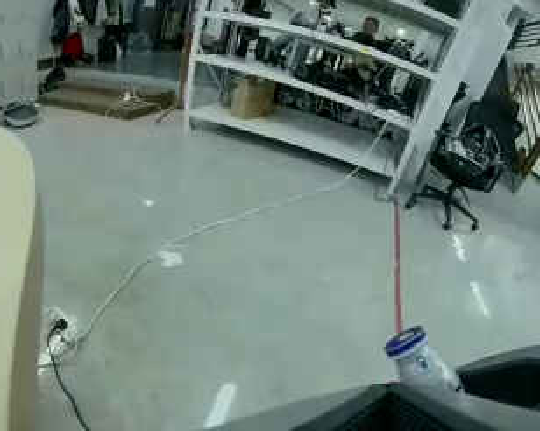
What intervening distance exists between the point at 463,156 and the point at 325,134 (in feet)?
4.55

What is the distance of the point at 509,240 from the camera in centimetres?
176.2

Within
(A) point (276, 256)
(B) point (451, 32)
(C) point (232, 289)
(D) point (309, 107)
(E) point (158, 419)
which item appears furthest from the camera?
(D) point (309, 107)

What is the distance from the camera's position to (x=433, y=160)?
1816 mm

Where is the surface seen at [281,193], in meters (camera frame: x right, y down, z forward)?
(0.072, -0.145, 1.825)

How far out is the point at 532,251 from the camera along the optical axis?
1.67 m

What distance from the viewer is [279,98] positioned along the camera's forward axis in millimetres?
2837

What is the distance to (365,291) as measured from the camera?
1.14 m

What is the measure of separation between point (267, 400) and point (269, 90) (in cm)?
253.0

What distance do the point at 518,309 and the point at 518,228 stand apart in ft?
5.25

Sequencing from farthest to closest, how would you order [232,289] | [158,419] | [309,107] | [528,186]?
[528,186], [309,107], [232,289], [158,419]

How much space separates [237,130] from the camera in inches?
111.28

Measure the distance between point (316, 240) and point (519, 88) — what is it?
683.0 centimetres

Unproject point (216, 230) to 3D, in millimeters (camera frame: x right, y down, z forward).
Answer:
(-269, 72, 1422)

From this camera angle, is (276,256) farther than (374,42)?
No

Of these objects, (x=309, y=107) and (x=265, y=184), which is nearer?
(x=265, y=184)

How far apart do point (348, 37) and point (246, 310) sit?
2.02 metres

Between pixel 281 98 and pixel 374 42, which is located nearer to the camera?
pixel 374 42

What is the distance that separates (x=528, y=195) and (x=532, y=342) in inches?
139.81

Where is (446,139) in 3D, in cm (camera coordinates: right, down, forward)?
(138.9, -70.2, 186.7)

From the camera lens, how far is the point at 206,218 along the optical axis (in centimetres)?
150.6

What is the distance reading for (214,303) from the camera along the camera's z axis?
103.4 centimetres

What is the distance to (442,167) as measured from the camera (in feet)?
5.67
